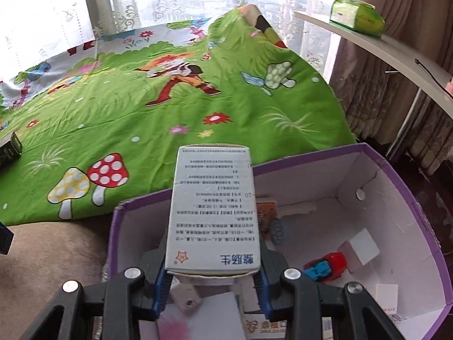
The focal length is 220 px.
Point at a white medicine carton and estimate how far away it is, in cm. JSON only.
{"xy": [213, 211], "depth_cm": 9.4}
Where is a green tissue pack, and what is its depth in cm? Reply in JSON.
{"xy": [355, 16], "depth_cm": 31.9}
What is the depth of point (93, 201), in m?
0.20
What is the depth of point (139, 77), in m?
0.39
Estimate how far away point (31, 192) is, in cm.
21.2
